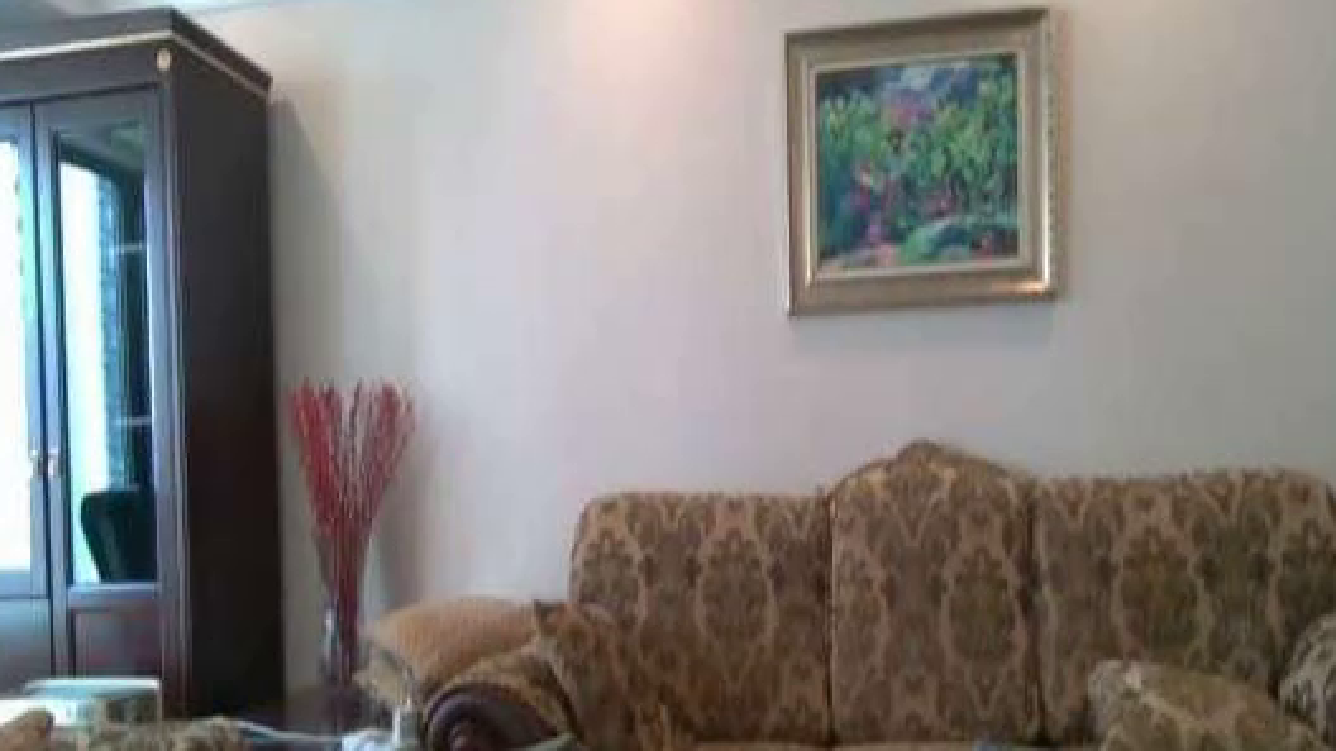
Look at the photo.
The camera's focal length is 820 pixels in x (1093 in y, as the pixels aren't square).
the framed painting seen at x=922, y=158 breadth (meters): 0.78
